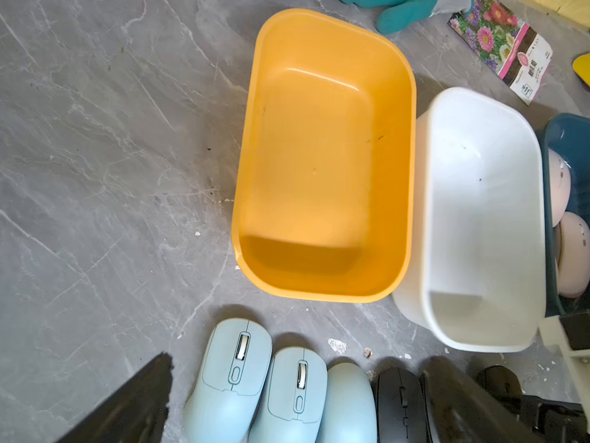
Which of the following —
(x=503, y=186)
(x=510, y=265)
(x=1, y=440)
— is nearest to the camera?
(x=1, y=440)

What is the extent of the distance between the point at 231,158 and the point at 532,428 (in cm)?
38.4

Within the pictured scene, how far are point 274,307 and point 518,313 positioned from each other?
0.262 m

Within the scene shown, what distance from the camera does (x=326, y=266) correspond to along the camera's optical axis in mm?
287

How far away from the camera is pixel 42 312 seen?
0.223 meters

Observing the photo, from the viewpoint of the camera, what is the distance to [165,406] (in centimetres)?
9.4

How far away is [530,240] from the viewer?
0.968 ft

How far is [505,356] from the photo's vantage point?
0.335 metres

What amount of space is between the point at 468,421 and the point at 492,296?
0.313 meters

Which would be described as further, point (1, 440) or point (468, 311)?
point (468, 311)

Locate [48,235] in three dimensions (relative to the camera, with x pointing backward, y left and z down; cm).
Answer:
(-23.0, 21.2, 1.2)

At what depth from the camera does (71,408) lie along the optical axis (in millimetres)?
220

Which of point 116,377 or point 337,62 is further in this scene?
point 337,62

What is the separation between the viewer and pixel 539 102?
40.9 cm

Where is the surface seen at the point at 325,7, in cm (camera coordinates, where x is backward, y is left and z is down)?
(-32.9, -3.8, -24.8)

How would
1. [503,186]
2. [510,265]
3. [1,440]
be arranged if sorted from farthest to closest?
1. [503,186]
2. [510,265]
3. [1,440]

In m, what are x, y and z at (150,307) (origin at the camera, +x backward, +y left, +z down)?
(-0.244, 0.132, 0.074)

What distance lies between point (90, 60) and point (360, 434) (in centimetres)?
41.2

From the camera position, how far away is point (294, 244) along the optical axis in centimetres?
28.2

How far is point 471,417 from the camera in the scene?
0.072 m

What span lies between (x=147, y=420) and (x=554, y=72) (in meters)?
0.650

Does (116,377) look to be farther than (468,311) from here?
No

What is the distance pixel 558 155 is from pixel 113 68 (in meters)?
0.561
